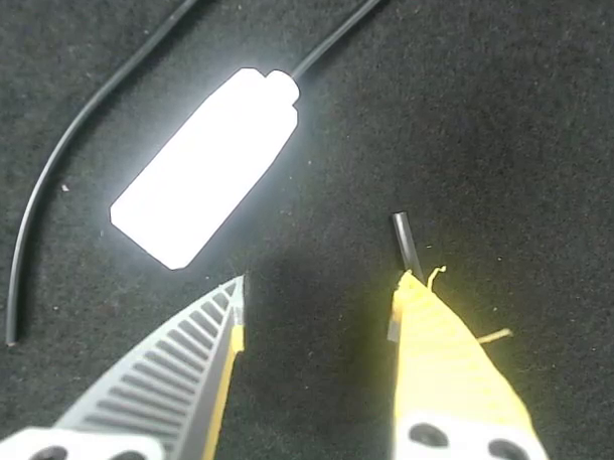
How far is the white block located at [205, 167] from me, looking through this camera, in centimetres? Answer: 10.2 centimetres
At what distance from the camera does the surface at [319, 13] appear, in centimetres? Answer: 12.9 centimetres
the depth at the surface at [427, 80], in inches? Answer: 5.5 inches
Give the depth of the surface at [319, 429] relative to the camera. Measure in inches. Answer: 6.1 inches
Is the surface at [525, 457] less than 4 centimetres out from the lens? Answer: no
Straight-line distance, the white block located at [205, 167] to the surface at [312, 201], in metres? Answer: 0.045 metres
